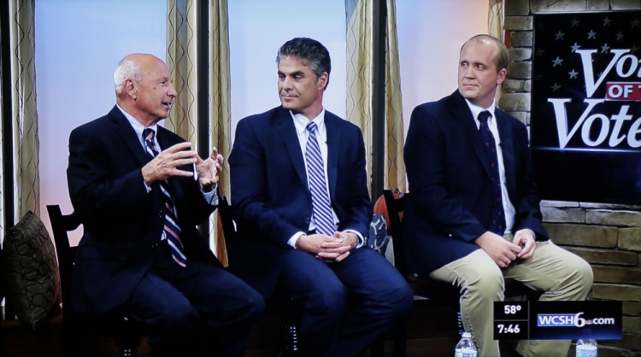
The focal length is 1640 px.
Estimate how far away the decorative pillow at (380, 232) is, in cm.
784.0
